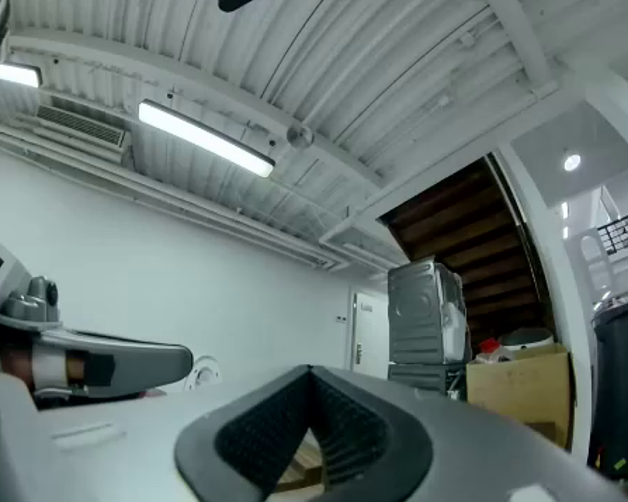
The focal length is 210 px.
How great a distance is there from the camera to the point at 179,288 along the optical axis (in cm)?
208.4

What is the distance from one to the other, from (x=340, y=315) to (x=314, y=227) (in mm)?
1443

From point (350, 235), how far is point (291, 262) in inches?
36.39

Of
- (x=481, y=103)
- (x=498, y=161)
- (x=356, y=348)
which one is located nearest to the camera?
(x=481, y=103)

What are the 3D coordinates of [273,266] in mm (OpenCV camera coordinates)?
(-556, 209, 2852)

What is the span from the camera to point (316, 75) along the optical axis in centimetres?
125.9

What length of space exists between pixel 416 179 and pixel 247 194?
1.841 m

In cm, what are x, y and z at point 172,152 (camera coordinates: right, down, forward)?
(-148.8, -105.2, 189.2)

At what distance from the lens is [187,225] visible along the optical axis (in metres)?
2.368

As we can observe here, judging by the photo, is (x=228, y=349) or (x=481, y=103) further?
(x=228, y=349)

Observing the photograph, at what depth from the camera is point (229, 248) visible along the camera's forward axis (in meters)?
2.588

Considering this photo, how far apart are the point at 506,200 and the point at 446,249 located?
32.21 inches

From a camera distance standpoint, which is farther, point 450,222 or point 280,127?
point 450,222

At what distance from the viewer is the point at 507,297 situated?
1.989 metres

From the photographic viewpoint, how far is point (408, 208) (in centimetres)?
216.4

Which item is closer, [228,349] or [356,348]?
[228,349]

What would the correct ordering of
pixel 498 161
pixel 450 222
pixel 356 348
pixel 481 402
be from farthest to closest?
pixel 356 348
pixel 450 222
pixel 498 161
pixel 481 402

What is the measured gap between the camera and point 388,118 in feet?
4.952

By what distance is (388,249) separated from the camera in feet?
10.075

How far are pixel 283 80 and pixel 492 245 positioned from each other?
245.1cm

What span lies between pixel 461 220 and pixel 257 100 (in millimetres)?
2165

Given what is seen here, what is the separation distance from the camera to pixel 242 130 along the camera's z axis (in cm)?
169.1

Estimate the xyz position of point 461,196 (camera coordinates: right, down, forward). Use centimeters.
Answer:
(144.3, -55.1, 181.5)
